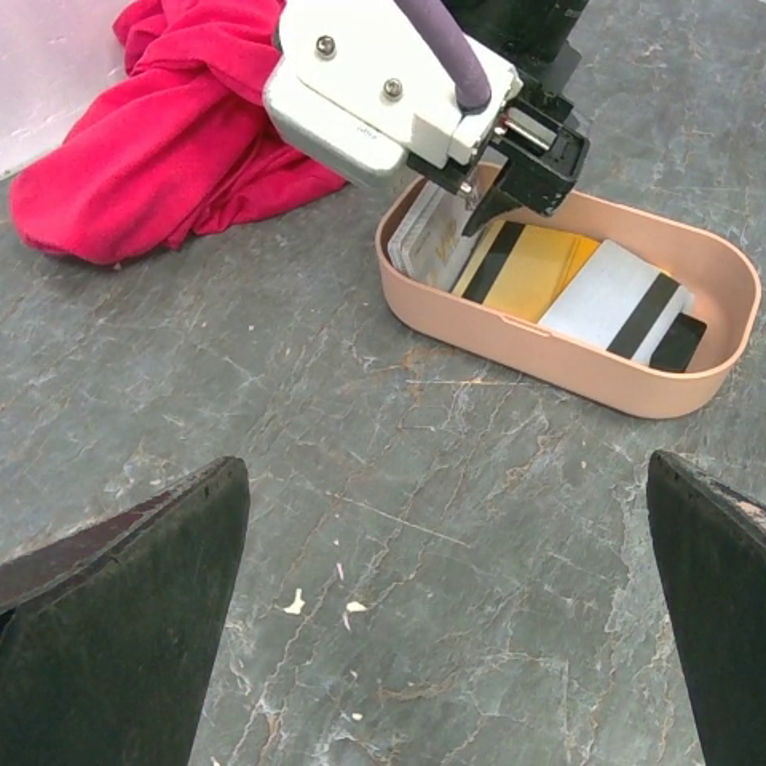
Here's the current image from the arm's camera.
* **end effector approach distance the card holder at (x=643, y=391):** 11.8cm
* **the card holder L/R of the fingertips:** right
